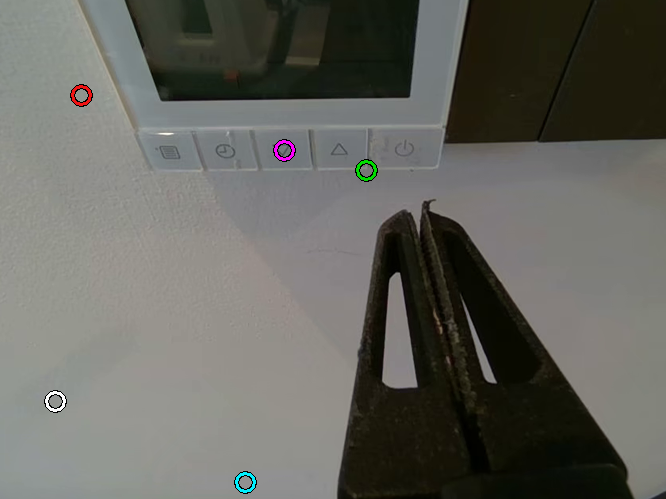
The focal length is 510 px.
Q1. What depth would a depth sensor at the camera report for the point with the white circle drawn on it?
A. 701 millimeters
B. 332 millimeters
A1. B.

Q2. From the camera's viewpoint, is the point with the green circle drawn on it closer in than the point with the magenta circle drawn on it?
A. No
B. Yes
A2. A.

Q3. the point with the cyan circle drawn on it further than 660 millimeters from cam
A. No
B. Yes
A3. A.

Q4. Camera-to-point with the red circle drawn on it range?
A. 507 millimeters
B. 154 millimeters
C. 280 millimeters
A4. B.

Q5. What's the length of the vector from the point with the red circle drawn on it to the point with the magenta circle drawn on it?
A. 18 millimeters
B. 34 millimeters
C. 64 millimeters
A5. C.

